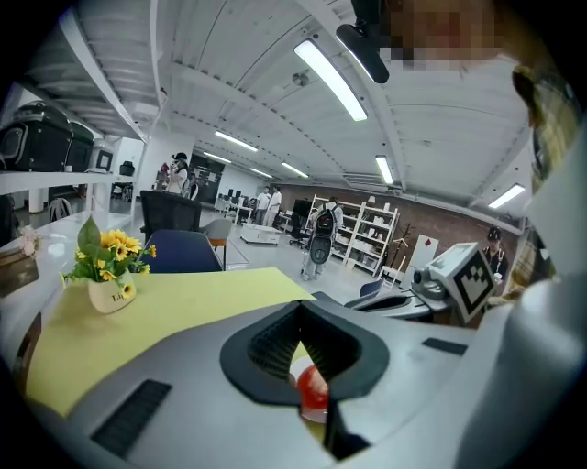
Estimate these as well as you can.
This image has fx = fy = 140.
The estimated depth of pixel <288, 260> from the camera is 3.1 meters.
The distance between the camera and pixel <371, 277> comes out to 3.5 meters.
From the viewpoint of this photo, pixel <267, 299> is 0.4 meters away.
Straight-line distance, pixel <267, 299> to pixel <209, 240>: 1.4 meters.
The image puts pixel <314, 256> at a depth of 2.4 meters.
